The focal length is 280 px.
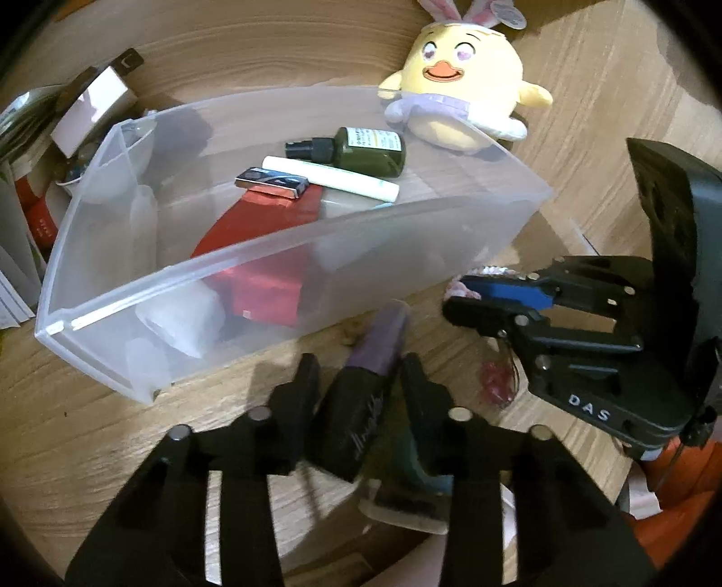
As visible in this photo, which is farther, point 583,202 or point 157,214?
point 583,202

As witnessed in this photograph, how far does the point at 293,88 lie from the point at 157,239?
146 millimetres

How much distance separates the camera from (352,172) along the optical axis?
0.642 ft

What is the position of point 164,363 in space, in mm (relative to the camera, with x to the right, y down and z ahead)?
(-79, 29, 89)

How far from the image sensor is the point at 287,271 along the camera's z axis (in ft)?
0.274

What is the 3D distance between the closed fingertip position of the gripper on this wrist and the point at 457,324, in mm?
63

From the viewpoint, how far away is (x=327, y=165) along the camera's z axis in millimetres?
203

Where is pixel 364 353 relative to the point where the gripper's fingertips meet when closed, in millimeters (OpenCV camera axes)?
(2, -8, -12)

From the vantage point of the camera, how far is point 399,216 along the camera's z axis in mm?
88

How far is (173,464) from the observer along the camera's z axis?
0.165 ft

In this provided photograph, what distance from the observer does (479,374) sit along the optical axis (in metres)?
0.142

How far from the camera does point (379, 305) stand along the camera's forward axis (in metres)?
0.153

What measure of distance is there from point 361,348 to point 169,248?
0.142m

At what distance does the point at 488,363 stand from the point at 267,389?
0.400 ft

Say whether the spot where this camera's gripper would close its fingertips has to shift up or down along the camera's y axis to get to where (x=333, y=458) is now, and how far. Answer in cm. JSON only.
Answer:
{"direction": "down", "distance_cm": 2.3}

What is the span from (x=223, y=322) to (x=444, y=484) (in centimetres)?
10.3

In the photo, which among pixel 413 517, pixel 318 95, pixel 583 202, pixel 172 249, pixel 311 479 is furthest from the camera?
pixel 583 202

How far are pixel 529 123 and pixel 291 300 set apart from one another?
1.255 ft

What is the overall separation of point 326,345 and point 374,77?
35.2 cm

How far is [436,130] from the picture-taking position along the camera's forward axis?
209 millimetres

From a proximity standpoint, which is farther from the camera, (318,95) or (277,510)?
(318,95)

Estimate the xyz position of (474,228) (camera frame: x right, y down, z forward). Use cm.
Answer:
(5.7, -3.2, 12.8)

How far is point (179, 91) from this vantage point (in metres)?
0.178

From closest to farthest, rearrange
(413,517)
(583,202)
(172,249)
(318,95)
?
1. (413,517)
2. (172,249)
3. (318,95)
4. (583,202)

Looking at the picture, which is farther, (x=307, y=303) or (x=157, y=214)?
(x=157, y=214)

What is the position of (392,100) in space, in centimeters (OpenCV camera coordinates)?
(2.9, -17.3, 20.7)

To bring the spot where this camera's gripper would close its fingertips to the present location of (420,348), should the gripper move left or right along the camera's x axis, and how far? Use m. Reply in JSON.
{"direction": "right", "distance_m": 0.033}
